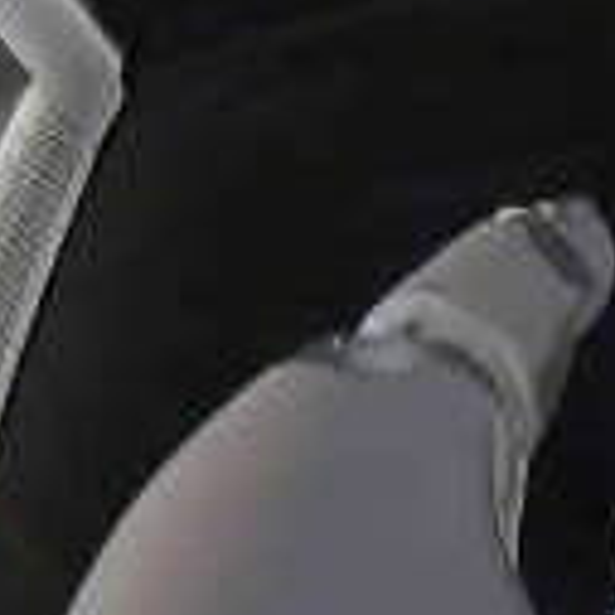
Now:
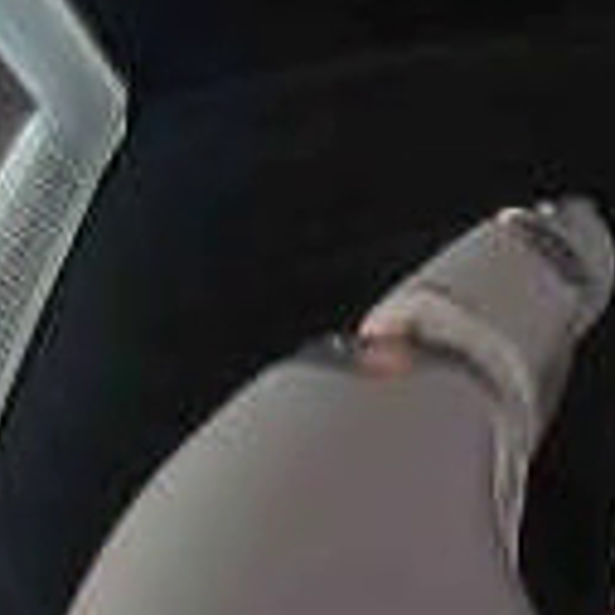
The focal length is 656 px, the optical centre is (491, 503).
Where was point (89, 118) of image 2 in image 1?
[85, 87]
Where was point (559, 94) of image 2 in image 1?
[559, 34]
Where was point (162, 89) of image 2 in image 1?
[159, 52]
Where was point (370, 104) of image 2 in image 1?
[369, 54]
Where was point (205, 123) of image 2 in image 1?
[203, 85]
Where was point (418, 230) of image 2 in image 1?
[422, 175]
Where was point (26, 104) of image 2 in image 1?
[21, 77]
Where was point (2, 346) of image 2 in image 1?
[7, 321]
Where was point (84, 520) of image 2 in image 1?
[96, 487]
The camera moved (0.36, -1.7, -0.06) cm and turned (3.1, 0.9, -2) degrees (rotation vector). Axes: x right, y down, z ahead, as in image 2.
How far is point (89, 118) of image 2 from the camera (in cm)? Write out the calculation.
Match in image 1: (85, 87)
Lens distortion: too large to triangulate
Depth ≈ 156.5 cm
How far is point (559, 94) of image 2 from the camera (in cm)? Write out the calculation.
Match in image 1: (559, 34)
Lens distortion: too large to triangulate
Depth ≈ 103.6 cm
